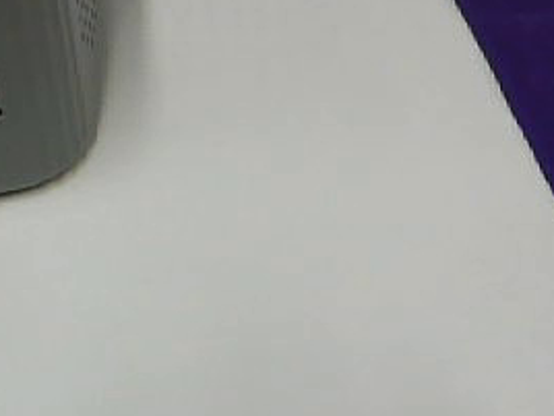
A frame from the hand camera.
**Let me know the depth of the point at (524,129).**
19.3 inches.

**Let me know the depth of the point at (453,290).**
16.9 inches.

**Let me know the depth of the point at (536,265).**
17.2 inches.

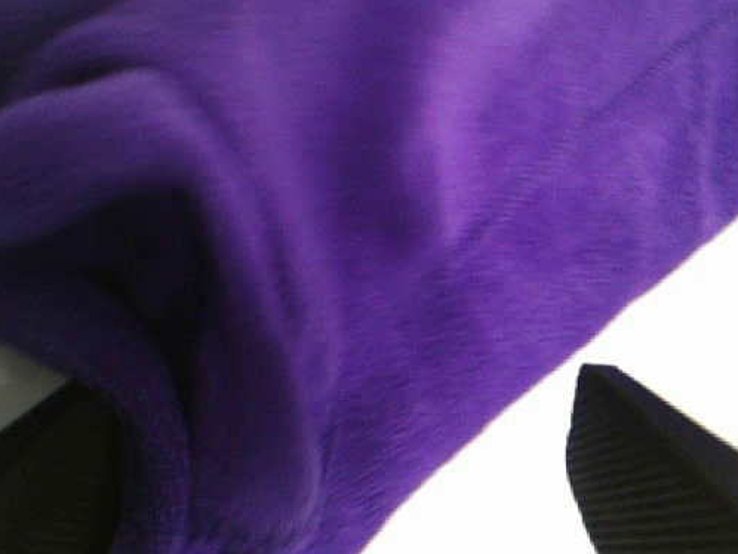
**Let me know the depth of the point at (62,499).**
3.8 inches.

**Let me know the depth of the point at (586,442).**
4.6 inches.

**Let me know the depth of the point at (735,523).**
3.1 inches.

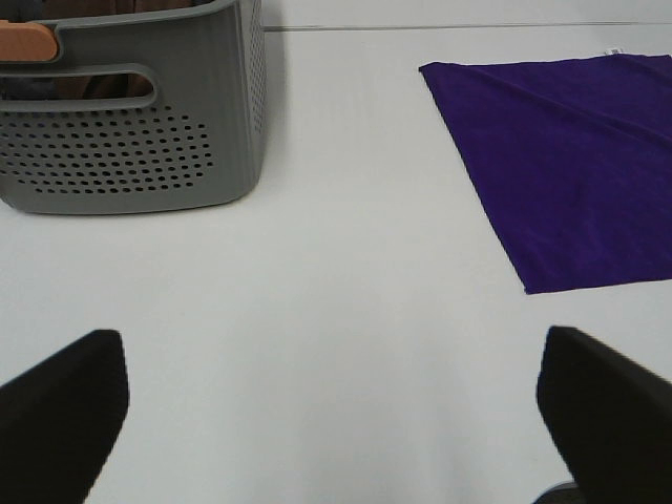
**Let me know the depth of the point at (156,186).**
16.8 inches.

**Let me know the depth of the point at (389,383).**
14.2 inches.

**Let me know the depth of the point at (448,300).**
16.0 inches.

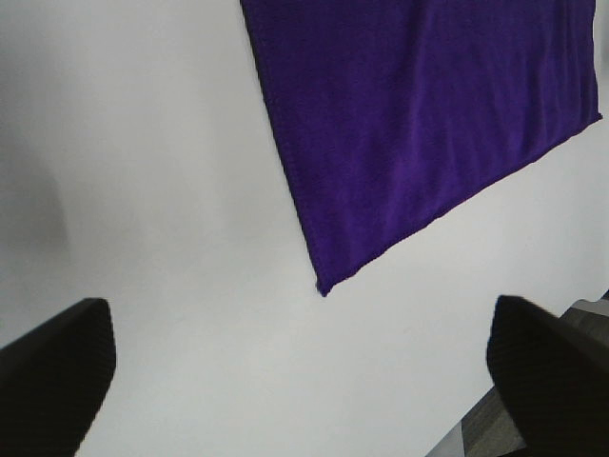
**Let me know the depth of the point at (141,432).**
6.4 inches.

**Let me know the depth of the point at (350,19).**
7.9 inches.

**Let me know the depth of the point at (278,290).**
7.6 inches.

